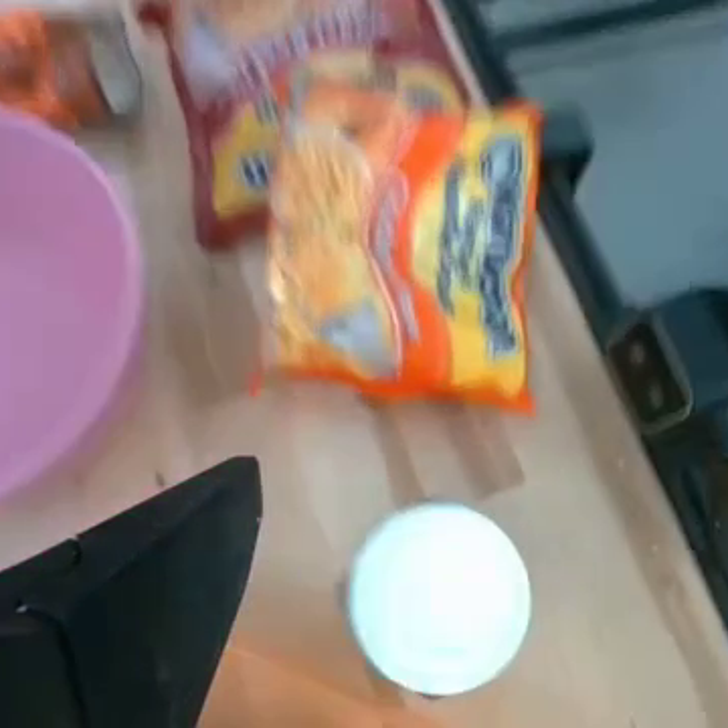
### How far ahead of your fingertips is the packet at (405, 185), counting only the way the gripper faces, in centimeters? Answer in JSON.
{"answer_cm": 18.6}

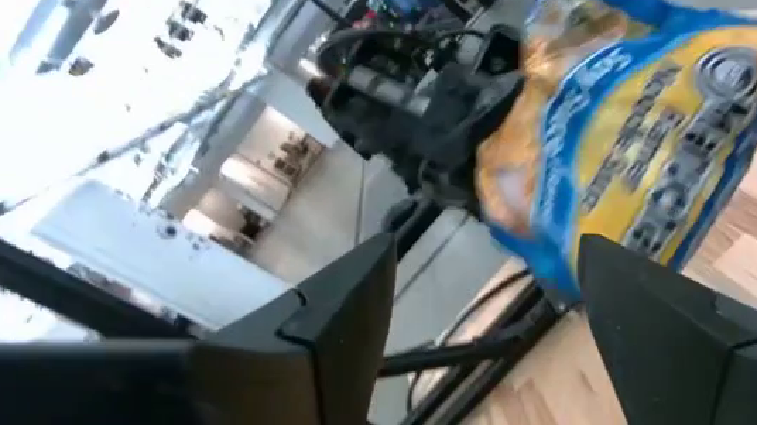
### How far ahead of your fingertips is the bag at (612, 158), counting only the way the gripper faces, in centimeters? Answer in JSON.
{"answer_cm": 6.4}

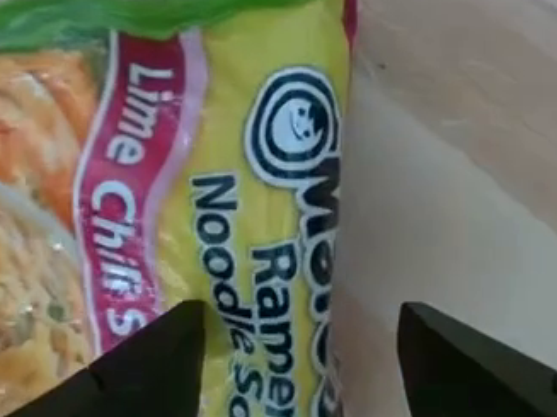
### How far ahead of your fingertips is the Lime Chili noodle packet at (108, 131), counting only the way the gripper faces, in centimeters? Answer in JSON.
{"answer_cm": 0.7}

